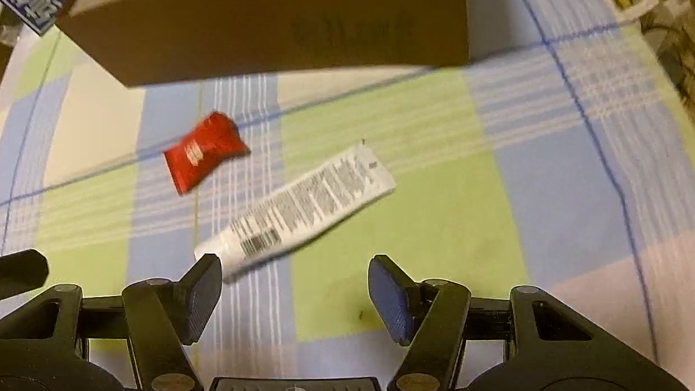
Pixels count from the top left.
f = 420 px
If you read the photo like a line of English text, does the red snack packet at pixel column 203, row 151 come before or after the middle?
Before
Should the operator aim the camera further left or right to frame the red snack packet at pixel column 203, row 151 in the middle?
Left
